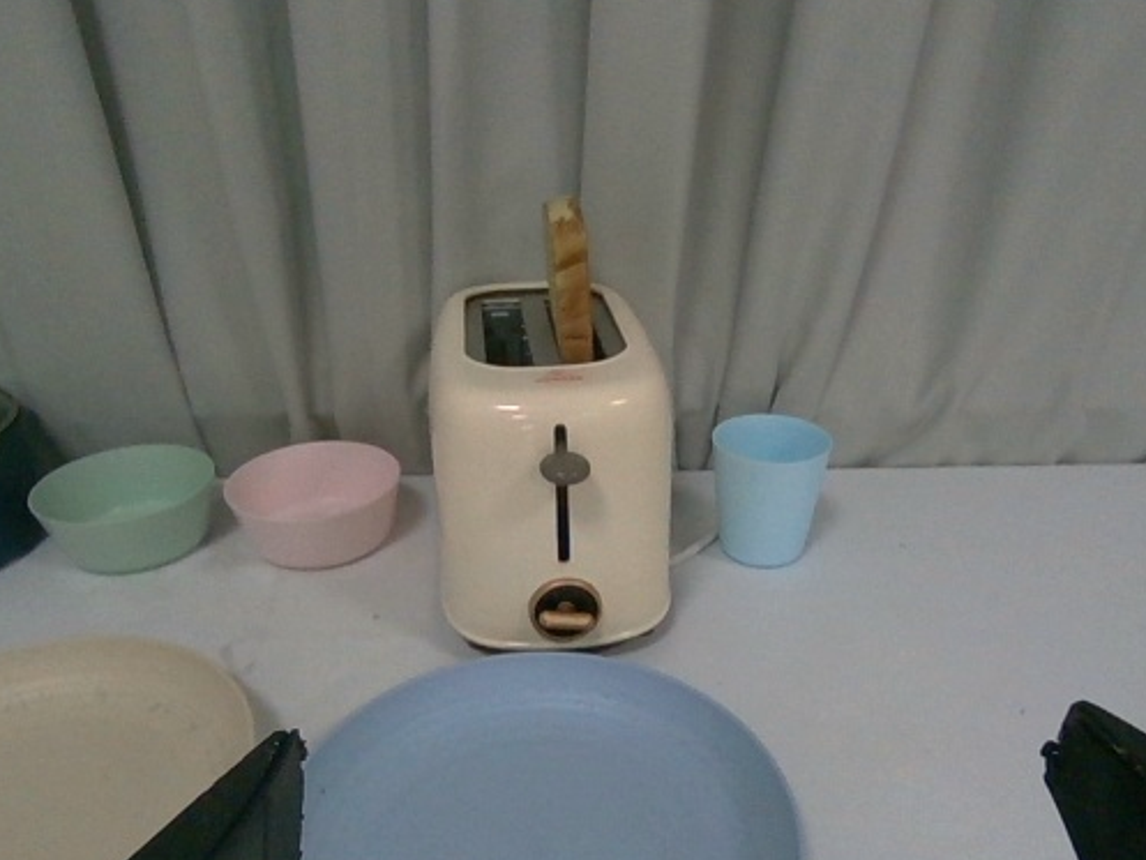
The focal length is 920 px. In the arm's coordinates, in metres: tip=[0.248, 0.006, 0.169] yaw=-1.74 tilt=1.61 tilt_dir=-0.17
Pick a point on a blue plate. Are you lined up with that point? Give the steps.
Blue plate: at (540, 856)
Spot straight below the gripper: below the image
Gap right in the image ≈ -0.024 m
Gap up in the image ≈ 0.211 m
Image right, in the arm's axes = (cos(yaw), sin(yaw)) = (cos(-1.74), sin(-1.74)) = (-0.168, -0.986)
Image up, in the arm's axes = (-sin(yaw), cos(yaw)) = (0.986, -0.168)
Move = gap right × image right + gap up × image up = -0.024 × (-0.168, -0.986) + 0.211 × (0.986, -0.168) = (0.212, -0.012) m
New position = tip + move = (0.248, 0.006) + (0.212, -0.012) = (0.460, -0.006) m
Length of the move = √(0.212² + (-0.012)²) = 0.212 m
Lined up (within 0.02 m)? 0.212 ≥ 0.02, so no
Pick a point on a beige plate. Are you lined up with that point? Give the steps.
Beige plate: at (3, 808)
Spot straight below the gripper: below the image
Gap right in the image ≈ -0.274 m
Gap up in the image ≈ 0.234 m
Image right, in the arm's axes = (cos(yaw), sin(yaw)) = (cos(-1.74), sin(-1.74)) = (-0.168, -0.986)
Image up, in the arm's axes = (-sin(yaw), cos(yaw)) = (0.986, -0.168)
Move = gap right × image right + gap up × image up = -0.274 × (-0.168, -0.986) + 0.234 × (0.986, -0.168) = (0.277, 0.231) m
New position = tip + move = (0.248, 0.006) + (0.277, 0.231) = (0.525, 0.237) m
Length of the move = √(0.277² + 0.231²) = 0.361 m
Lined up (within 0.02 m)? 0.361 ≥ 0.02, so no
